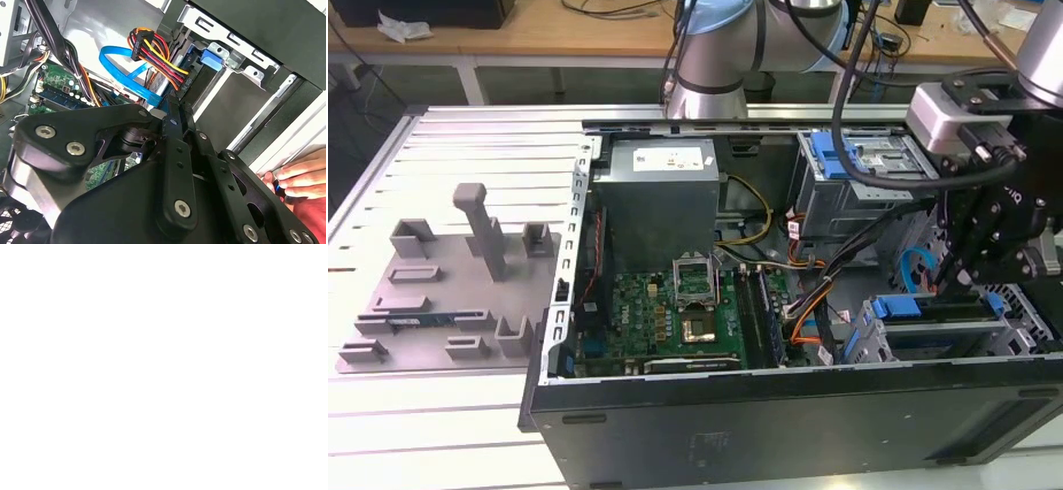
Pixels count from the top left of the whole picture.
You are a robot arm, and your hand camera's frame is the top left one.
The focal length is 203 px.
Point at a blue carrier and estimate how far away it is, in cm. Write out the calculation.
Location: (211, 57)
Opposite edges: (201, 54), (221, 65)
Size in the image = √((221 - 201)² + (65 - 54)²) = 23 px
Real size ≈ 1.7 cm
Distance = focal length · real size / size in the image = 203 · 1.7 / 23 = 15.0 cm
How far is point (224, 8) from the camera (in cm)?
12.5
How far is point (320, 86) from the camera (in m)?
0.150
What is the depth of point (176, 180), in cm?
7.5
